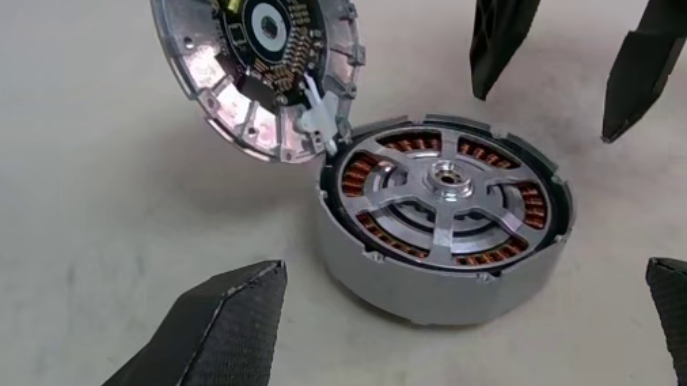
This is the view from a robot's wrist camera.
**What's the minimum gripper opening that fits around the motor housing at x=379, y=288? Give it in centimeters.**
8.7 cm

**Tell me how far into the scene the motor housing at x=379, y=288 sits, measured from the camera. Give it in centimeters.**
16.6 cm

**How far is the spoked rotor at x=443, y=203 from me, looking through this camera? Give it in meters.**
0.183 m

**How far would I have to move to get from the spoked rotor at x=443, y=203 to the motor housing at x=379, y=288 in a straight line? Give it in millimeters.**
39 mm

